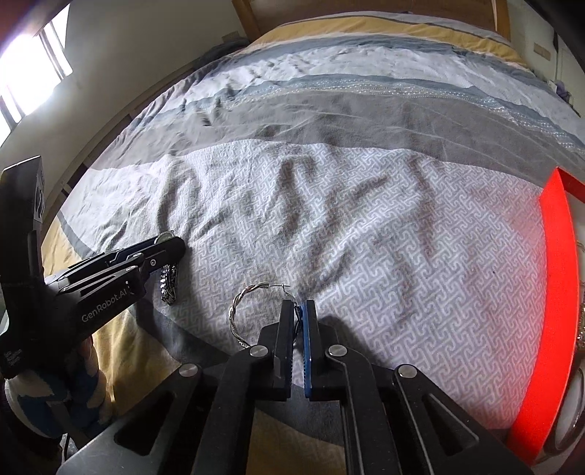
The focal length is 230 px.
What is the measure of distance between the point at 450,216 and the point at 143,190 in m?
0.346

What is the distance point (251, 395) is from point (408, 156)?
187mm

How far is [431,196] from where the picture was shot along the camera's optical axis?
5.30 inches

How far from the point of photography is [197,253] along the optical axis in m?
0.163

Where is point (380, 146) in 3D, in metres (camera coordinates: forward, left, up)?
(0.171, -0.071, 0.088)

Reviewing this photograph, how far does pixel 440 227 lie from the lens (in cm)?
12.2

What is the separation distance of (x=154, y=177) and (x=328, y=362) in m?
0.316

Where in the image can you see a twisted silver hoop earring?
(236,318)

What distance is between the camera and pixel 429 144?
15.9cm

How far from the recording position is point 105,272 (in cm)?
9.7

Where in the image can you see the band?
(168, 288)

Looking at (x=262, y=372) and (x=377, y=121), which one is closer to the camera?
(x=262, y=372)

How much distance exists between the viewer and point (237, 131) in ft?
0.810

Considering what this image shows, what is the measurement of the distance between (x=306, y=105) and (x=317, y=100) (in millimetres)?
18

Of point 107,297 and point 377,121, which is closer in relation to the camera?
point 107,297

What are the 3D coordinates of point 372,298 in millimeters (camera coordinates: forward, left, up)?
(115, -40, -27)

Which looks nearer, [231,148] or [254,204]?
[254,204]

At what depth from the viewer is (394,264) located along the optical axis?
120 millimetres

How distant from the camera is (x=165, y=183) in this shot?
23.1 cm
